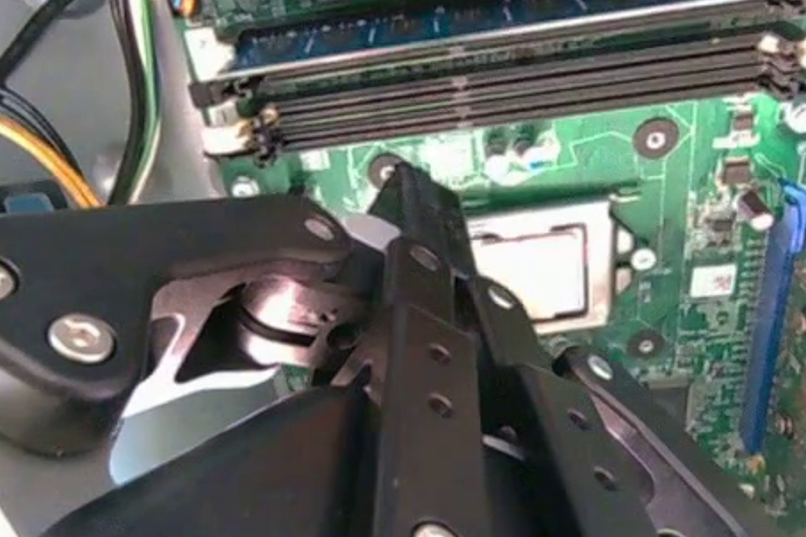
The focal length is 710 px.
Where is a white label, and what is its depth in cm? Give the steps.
Position in the image: (712, 280)
Opposite edges: (691, 280), (735, 280)
Span in pixels = 735 - 691 = 44 px
Real span ≈ 1.4 cm
Depth = focal length · real span / span in pixels = 710 · 1.4 / 44 = 22.6 cm
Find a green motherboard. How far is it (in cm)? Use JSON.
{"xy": [673, 164], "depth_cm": 20.0}
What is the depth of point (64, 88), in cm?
21.1
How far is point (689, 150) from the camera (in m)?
0.197
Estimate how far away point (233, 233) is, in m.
0.104
